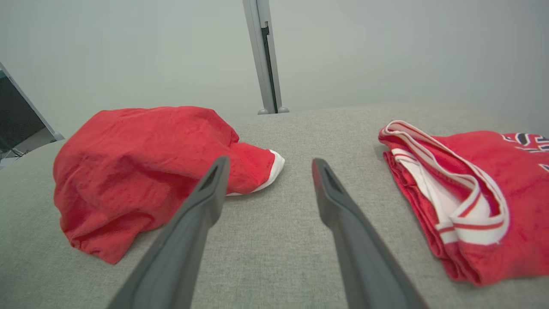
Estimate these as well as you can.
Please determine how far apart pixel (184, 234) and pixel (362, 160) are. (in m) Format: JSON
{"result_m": 0.244}
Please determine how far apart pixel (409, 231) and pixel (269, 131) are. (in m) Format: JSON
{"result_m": 0.243}
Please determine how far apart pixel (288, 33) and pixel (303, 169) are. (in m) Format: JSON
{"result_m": 0.473}
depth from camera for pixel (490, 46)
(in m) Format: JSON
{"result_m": 0.523}
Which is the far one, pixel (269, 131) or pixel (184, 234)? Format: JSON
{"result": "pixel (269, 131)"}
